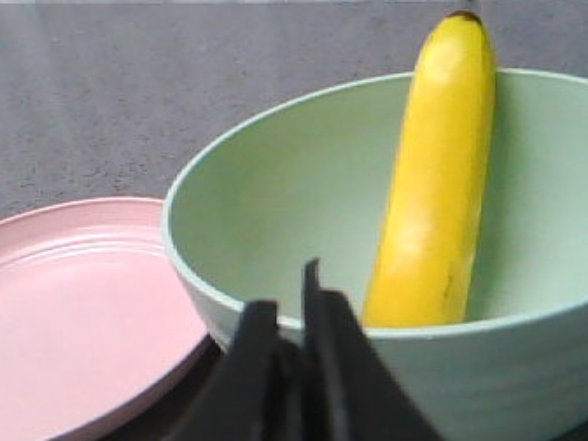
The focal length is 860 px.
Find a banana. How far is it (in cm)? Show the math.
Pixel: (436, 184)
Endpoints: (396, 165), (487, 181)
Apparent size = sqrt((487 - 396)^2 + (181 - 165)^2) = 92 px
Actual size: about 4.0 cm
Depth = focal length * actual size / apparent size = 860 * 4.0 / 92 = 37.4 cm
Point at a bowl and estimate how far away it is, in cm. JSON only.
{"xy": [550, 340], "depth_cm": 24.5}
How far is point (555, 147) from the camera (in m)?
0.39
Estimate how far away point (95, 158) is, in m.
0.64
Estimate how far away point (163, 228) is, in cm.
32.3
